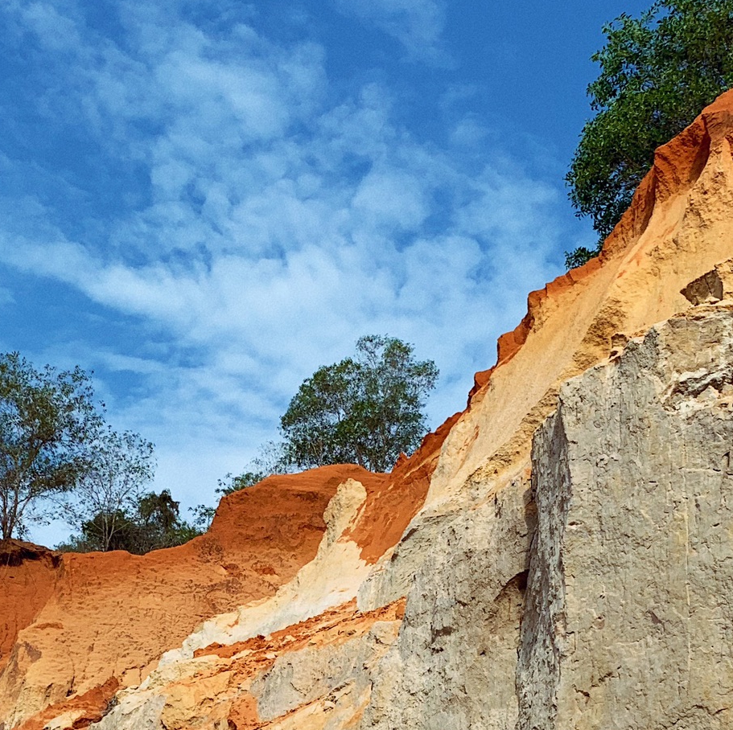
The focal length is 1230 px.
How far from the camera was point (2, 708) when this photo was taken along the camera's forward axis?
2393cm

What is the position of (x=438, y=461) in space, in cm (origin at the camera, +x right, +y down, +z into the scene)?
(103, 143, 1802)

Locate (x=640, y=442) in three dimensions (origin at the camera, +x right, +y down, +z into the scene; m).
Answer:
(1.78, 0.53, 8.35)

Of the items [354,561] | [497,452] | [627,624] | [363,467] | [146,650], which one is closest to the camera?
[627,624]

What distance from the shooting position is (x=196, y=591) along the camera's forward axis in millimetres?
26598

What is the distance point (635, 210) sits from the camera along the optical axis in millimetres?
17372

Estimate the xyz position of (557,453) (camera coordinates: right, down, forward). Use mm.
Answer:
(1356, 656, 9088)

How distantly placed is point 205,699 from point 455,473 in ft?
15.4

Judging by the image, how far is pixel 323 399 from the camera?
38119 millimetres

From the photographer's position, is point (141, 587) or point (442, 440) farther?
point (141, 587)

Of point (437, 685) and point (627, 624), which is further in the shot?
point (437, 685)

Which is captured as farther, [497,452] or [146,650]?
[146,650]

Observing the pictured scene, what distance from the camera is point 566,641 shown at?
8005 mm

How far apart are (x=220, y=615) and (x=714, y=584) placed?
16.0 meters

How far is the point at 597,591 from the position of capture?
26.4ft

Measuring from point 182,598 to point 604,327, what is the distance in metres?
14.6

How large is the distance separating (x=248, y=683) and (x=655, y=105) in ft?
53.2

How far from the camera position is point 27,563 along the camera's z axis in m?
33.0

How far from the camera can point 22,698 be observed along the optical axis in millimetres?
23674

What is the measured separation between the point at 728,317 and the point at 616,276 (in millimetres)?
6930

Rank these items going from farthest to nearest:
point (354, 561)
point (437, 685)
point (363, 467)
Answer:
point (363, 467) → point (354, 561) → point (437, 685)

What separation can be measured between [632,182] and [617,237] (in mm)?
9255

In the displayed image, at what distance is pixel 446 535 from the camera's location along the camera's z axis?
10734mm
